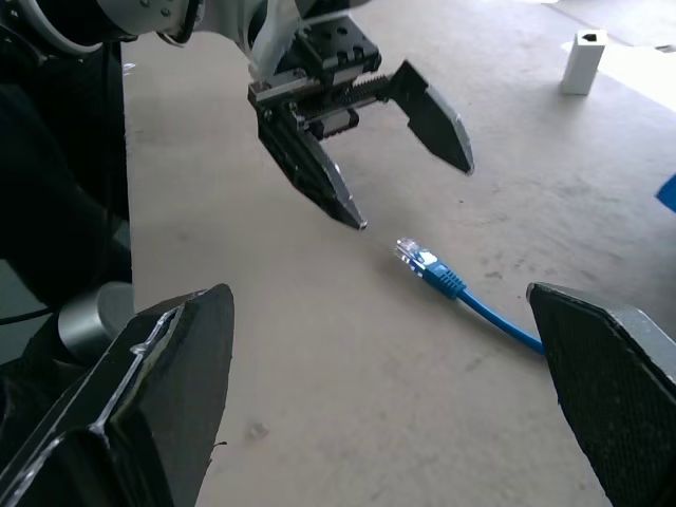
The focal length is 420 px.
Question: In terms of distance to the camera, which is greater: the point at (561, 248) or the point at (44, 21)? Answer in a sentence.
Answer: Of the point at (561, 248) and the point at (44, 21), the more distant from the viewpoint is the point at (44, 21).

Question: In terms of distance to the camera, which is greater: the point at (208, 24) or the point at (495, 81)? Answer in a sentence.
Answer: Of the point at (208, 24) and the point at (495, 81), the more distant from the viewpoint is the point at (495, 81).

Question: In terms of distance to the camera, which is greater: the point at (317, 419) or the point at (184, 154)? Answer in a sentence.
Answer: Of the point at (317, 419) and the point at (184, 154), the more distant from the viewpoint is the point at (184, 154).

